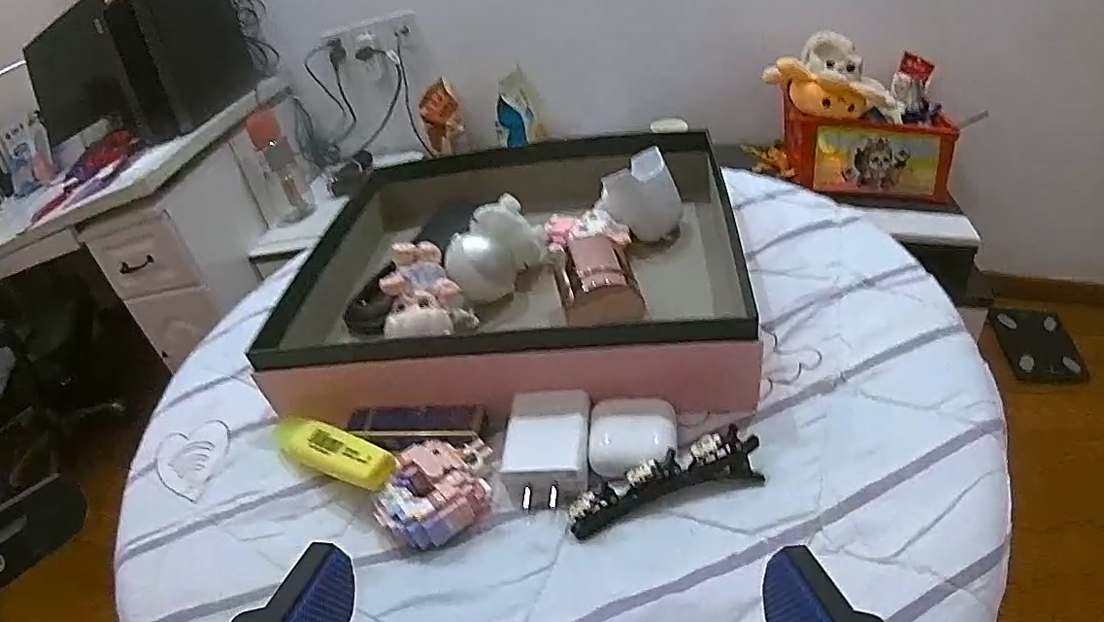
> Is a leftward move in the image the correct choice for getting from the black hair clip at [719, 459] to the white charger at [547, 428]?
Yes.
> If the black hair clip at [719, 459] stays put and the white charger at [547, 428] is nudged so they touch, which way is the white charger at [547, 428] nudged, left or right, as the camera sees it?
Right.
